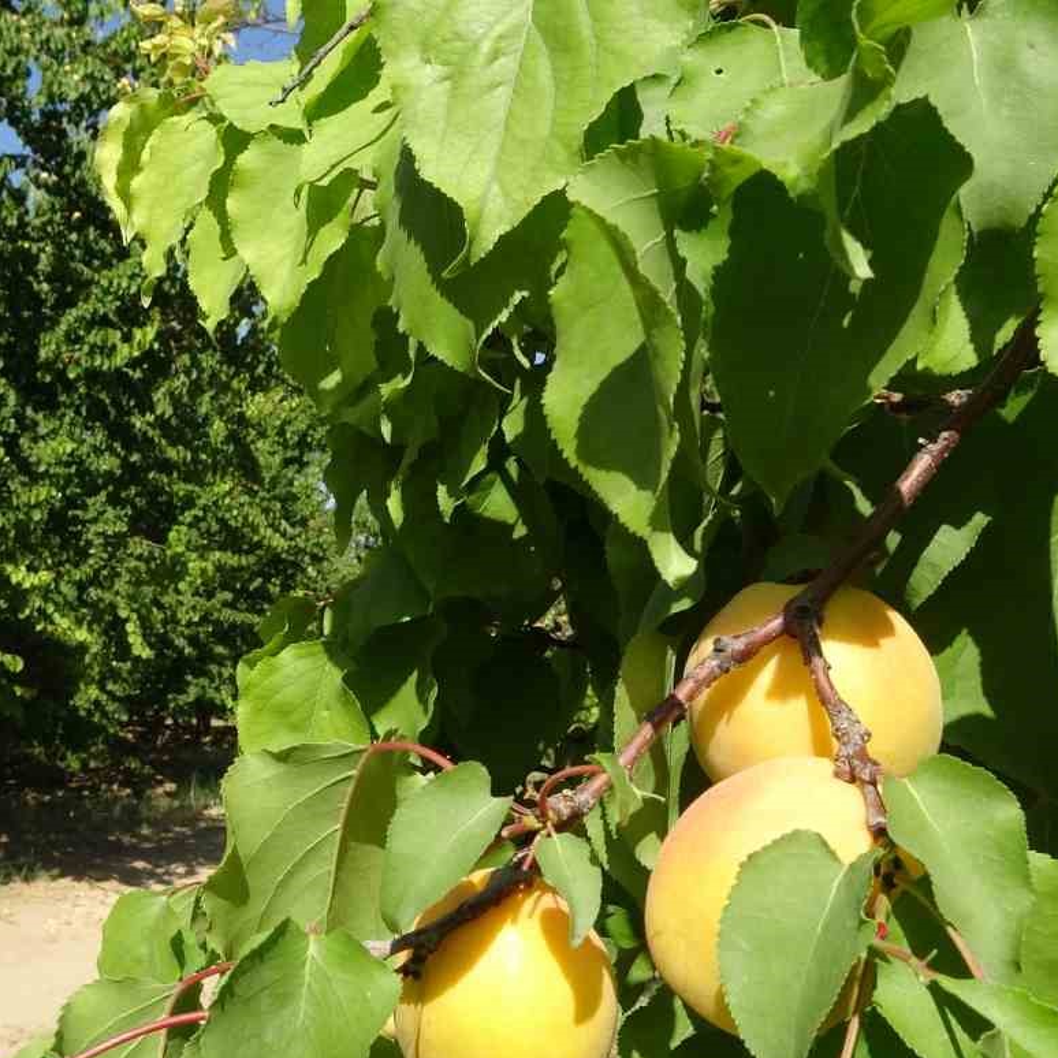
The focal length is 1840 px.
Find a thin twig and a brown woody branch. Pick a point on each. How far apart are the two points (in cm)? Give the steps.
Thin twig: pixel (841, 721), depth ≈ 30.9 cm
Brown woody branch: pixel (753, 640), depth ≈ 33.4 cm
Difference in the image plane ≈ 1.6 cm
Depth difference = 33.4 - 30.9 = 2.5 cm
Straight-line distance = √(difference in the image plane² + depth difference²) = √(1.6² + 2.5²) = 3.0 cm
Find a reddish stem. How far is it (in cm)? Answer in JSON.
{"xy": [118, 1043], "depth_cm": 39.0}
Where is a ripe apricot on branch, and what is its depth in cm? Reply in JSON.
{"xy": [509, 1019], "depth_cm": 34.4}
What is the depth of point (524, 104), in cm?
29.1
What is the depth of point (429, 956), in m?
0.36
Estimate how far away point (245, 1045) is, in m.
0.33
